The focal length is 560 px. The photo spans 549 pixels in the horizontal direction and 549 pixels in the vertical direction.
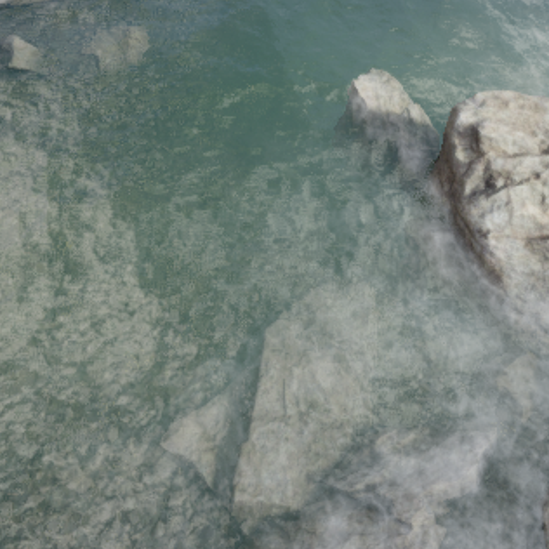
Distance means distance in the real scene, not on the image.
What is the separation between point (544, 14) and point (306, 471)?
15.6 meters

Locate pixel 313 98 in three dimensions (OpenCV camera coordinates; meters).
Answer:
(1.04, -4.66, 14.01)

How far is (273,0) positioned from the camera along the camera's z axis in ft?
49.9

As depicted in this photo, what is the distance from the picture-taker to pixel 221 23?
14.7 meters

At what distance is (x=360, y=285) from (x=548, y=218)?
3961mm

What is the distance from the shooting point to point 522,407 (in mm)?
10179

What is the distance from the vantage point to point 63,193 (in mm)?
12376

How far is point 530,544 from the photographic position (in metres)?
9.04

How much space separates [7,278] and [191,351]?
3.83m

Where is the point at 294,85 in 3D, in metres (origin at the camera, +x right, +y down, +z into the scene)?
(0.54, -5.01, 14.10)

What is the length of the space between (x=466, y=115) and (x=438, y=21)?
7.69m

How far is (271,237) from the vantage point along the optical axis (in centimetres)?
1230

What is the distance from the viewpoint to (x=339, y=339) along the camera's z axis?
436 inches

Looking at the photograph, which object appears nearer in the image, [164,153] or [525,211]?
[525,211]

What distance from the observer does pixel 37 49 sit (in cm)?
1315

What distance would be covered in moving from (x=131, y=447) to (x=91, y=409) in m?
0.99

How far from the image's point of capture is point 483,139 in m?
9.70

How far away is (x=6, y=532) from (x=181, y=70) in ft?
32.9

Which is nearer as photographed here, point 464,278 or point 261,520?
point 261,520

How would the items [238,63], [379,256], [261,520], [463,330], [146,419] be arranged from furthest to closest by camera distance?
1. [238,63]
2. [379,256]
3. [463,330]
4. [146,419]
5. [261,520]

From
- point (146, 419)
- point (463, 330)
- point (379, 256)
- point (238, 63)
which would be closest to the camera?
point (146, 419)

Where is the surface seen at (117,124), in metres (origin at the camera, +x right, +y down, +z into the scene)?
(-3.64, -3.60, 13.17)

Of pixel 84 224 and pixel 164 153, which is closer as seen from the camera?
pixel 84 224
